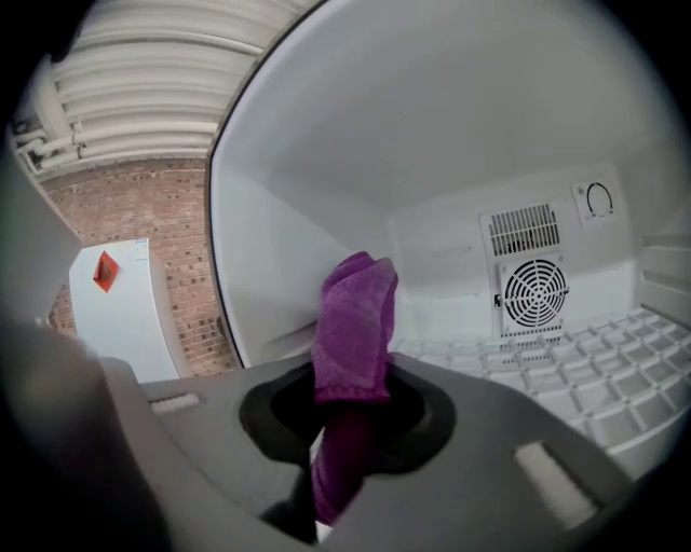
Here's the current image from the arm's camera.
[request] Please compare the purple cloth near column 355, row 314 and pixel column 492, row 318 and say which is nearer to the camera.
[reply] the purple cloth near column 355, row 314
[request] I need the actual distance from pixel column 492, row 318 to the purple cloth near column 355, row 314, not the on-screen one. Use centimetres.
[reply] 17.2 centimeters
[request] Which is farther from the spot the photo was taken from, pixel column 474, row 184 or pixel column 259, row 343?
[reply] pixel column 474, row 184
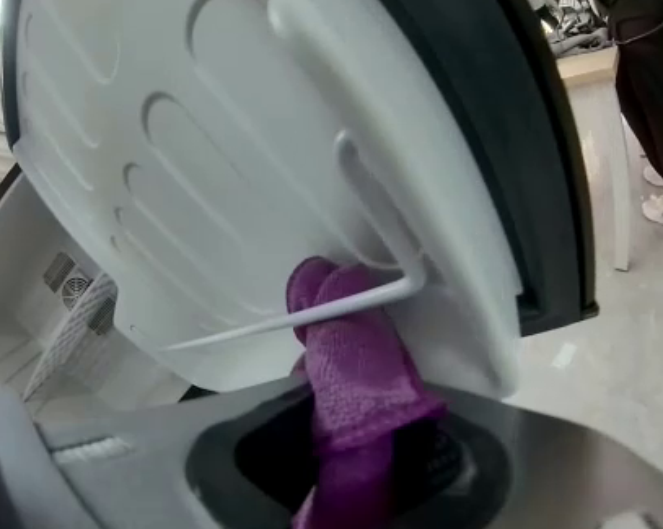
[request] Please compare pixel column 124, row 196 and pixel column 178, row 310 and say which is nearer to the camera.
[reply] pixel column 124, row 196
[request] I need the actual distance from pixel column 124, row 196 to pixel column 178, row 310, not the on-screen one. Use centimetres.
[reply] 12.6 centimeters
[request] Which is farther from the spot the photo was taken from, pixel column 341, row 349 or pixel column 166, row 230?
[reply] pixel column 166, row 230
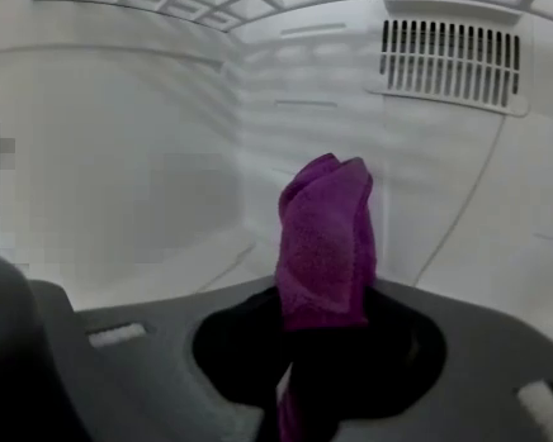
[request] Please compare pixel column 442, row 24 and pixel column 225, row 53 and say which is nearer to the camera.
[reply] pixel column 442, row 24
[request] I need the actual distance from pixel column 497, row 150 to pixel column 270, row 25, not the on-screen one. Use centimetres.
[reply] 19.1 centimeters
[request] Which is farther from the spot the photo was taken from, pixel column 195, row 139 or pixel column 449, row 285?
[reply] pixel column 195, row 139
